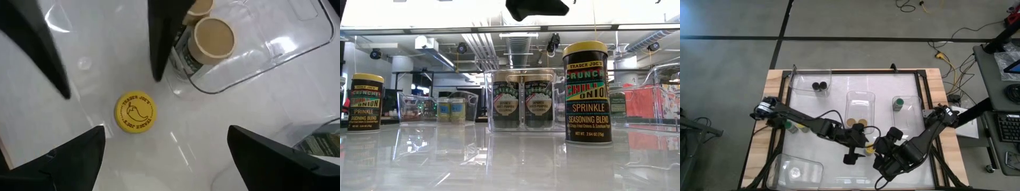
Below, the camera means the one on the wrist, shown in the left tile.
Measure how far the yellow lid at pixel (136, 112) is from the gripper's fingertips. Use centimetres. A rough figure will do. Leave out the unit. -> 11
